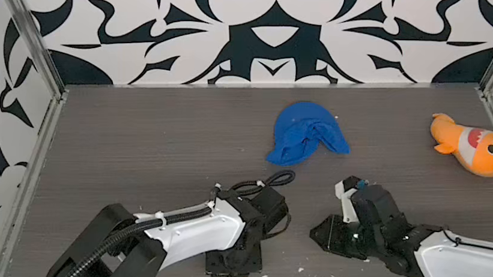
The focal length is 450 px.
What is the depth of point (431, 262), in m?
0.631
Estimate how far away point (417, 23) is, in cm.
116.0
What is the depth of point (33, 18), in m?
1.116
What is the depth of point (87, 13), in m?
1.106
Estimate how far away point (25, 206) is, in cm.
103.9
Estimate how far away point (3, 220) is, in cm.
104.0
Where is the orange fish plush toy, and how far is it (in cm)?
(485, 152), 100.1 cm
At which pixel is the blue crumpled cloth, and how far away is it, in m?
(300, 126), 1.071 m
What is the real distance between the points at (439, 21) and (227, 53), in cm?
54.3
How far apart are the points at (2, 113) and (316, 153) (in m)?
0.734
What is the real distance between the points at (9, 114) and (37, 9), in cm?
26.2
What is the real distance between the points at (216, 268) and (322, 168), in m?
0.393
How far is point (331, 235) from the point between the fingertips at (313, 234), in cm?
10.9
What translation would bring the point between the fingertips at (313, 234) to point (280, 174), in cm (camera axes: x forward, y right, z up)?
-10.0, -7.2, 13.0
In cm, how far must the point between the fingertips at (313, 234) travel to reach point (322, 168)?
21.5
